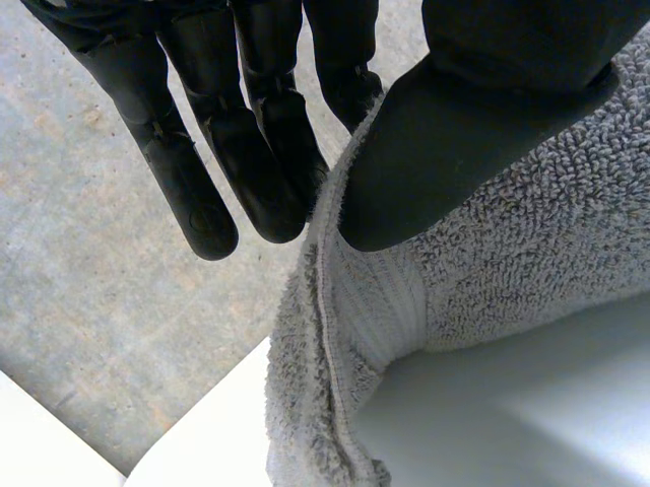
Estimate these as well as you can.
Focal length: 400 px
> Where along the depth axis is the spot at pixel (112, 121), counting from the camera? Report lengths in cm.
56.4 cm
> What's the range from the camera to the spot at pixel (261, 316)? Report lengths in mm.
625 mm
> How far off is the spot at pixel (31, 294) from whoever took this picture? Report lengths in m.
0.545 m
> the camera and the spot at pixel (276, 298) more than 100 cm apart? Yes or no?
No
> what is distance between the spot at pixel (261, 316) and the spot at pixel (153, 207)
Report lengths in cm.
22.9 cm
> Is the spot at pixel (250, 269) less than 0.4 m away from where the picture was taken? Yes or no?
No
